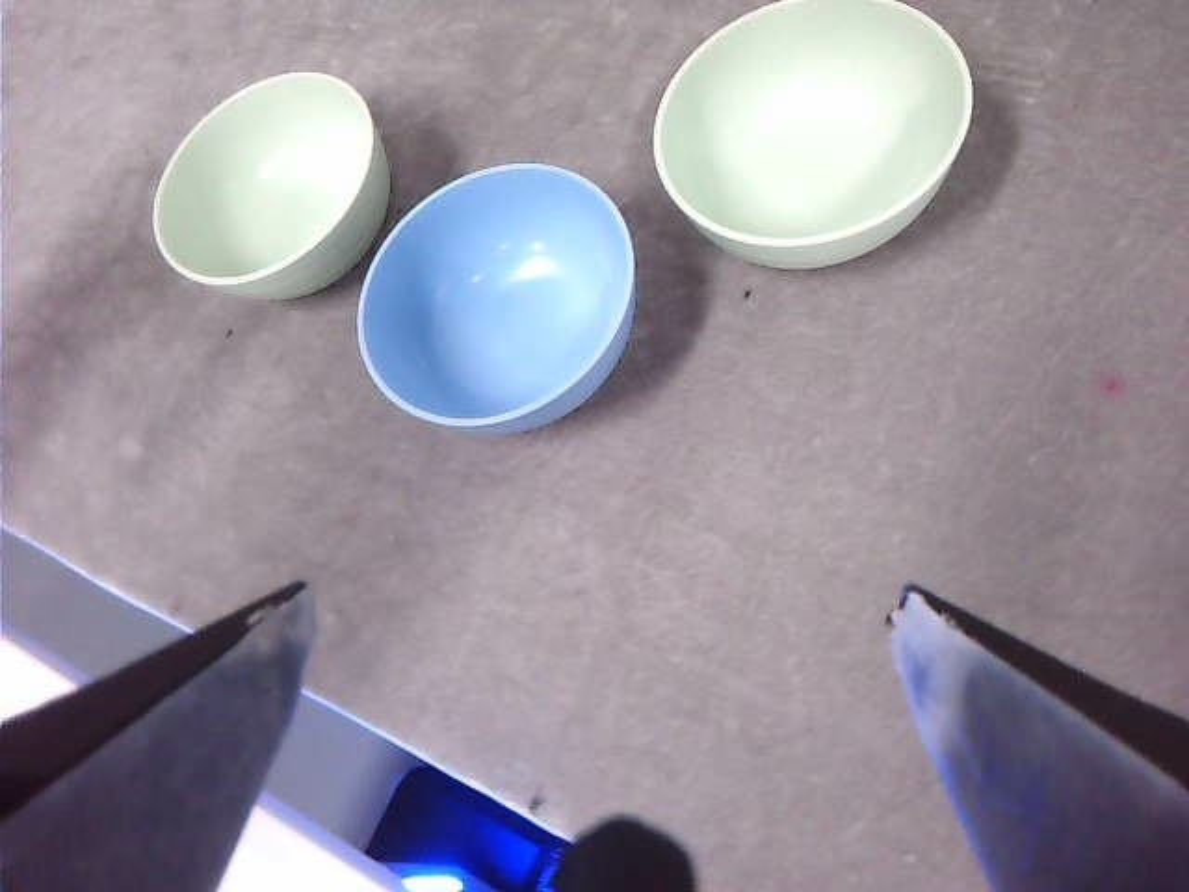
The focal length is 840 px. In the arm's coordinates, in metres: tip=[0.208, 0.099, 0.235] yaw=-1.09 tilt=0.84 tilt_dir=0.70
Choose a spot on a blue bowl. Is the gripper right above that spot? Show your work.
Blue bowl: at (500, 296)
Going straight down, the gripper lands at: (741, 749)
Gap right in the image ≈ -0.110 m
Gap up in the image ≈ 0.226 m
Image right, in the arm's axes = (cos(yaw), sin(yaw)) = (cos(-1.09), sin(-1.09)) = (0.462, -0.887)
Image up, in the arm's axes = (-sin(yaw), cos(yaw)) = (0.887, 0.462)
Move = gap right × image right + gap up × image up = -0.110 × (0.462, -0.887) + 0.226 × (0.887, 0.462) = (0.150, 0.202) m
Goal = tip + move = (0.208, 0.099) + (0.150, 0.202) = (0.358, 0.301) m
Distance to move = √(0.150² + 0.202²) = 0.252 m
Lined up (within 0.02 m)? 0.252 ≥ 0.02, so no
